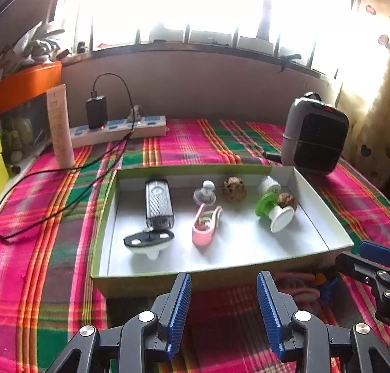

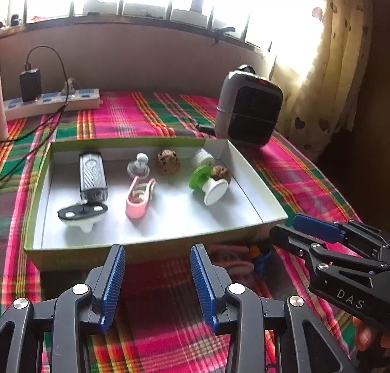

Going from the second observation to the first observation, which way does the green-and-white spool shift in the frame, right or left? Right.
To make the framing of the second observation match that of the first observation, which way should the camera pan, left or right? Left.
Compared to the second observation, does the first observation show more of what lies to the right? No.
